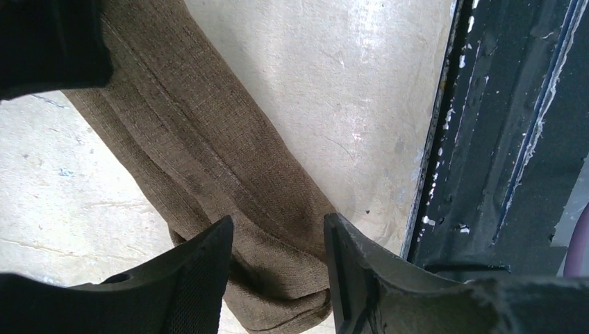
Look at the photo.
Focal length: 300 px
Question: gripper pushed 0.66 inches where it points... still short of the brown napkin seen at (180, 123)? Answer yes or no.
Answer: Yes.

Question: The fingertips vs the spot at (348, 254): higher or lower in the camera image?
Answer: Higher.

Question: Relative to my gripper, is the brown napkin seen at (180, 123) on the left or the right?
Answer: Left.

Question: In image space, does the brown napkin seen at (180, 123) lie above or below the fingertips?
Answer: Above.

